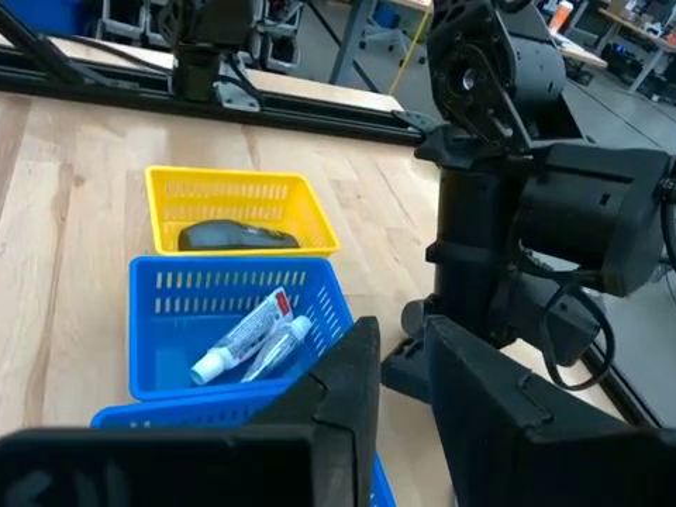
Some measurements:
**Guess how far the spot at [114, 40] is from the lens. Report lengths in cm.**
roughly 190.9 cm

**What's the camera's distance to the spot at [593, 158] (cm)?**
roughly 23.3 cm

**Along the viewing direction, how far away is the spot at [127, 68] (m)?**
roughly 0.597 m

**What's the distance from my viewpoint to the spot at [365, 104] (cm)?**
roughly 79.3 cm

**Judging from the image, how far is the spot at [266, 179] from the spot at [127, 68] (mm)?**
roughly 296 mm

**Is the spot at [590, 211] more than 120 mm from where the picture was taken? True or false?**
true

